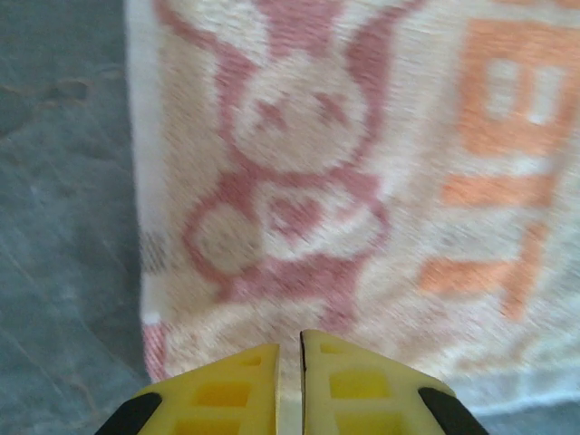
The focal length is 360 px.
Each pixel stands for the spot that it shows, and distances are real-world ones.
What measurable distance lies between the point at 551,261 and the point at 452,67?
0.078 m

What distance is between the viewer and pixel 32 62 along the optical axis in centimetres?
7.8

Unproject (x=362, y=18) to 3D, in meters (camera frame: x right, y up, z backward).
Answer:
(0.020, 0.051, -0.090)

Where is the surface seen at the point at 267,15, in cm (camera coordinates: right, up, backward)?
(-0.4, 4.9, -8.6)

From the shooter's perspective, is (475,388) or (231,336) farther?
(475,388)

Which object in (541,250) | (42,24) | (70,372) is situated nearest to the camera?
(42,24)

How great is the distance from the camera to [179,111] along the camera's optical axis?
0.087 m

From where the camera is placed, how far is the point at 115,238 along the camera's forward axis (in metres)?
0.092

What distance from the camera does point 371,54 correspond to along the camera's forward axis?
9.3 centimetres

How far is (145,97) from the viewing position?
8.5cm

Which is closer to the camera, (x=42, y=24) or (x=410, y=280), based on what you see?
(x=42, y=24)

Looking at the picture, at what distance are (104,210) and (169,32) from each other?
0.151 feet

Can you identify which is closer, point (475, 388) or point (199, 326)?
point (199, 326)

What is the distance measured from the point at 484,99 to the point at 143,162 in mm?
97

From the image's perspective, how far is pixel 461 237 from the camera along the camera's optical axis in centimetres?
11.4

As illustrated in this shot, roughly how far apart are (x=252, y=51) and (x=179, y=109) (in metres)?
0.023

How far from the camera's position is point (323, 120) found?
9.5 cm

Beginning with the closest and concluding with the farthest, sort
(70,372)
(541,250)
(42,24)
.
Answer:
(42,24) → (70,372) → (541,250)

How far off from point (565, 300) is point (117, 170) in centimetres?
15.8

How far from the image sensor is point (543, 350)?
135mm

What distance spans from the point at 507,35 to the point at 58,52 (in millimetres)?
116

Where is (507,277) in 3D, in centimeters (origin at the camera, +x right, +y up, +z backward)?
(7.7, -2.0, -12.2)

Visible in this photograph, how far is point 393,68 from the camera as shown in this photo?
9.5 centimetres
